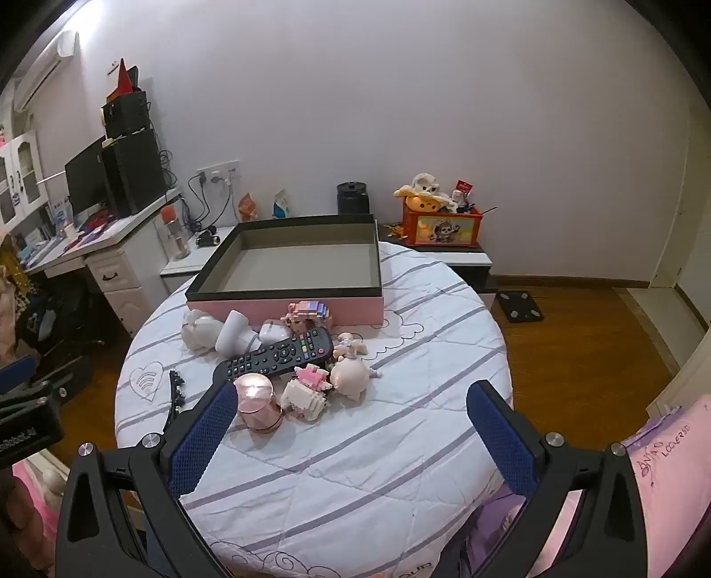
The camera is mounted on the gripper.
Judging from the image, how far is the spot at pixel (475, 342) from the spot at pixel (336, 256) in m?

0.288

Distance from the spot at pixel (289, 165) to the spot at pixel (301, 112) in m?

0.263

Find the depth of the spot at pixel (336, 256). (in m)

0.496

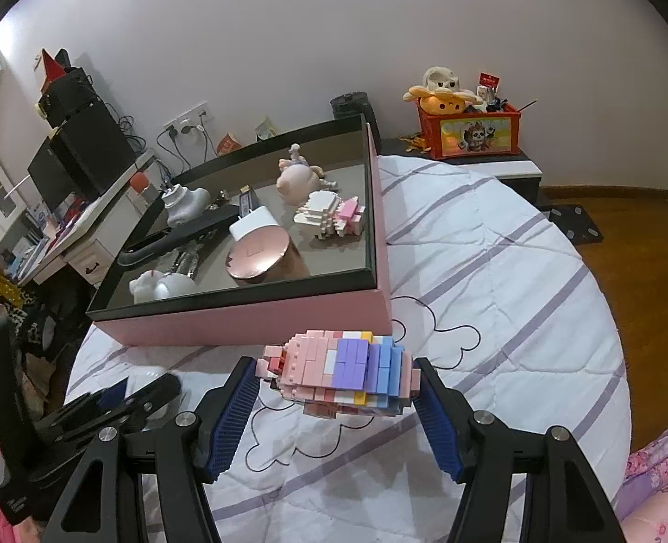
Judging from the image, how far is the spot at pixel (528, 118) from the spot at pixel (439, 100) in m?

0.559

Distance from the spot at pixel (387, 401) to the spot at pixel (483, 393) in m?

0.083

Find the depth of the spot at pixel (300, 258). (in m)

0.186

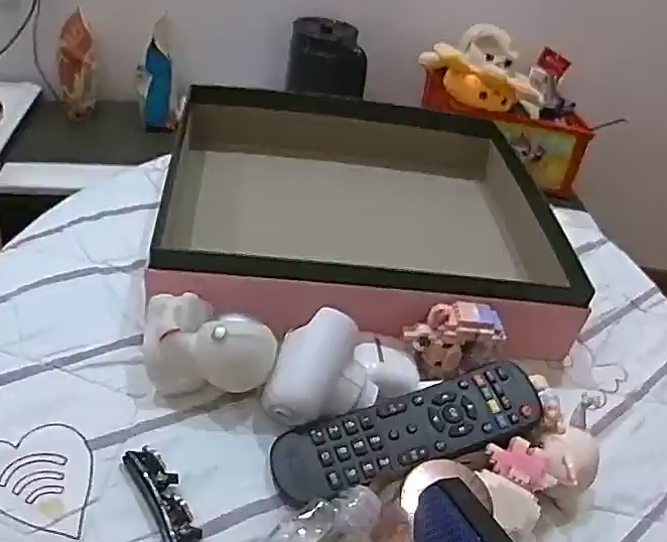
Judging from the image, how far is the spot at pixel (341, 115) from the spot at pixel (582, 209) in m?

0.906

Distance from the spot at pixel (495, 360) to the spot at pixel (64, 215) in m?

0.324

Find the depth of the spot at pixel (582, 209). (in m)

1.269

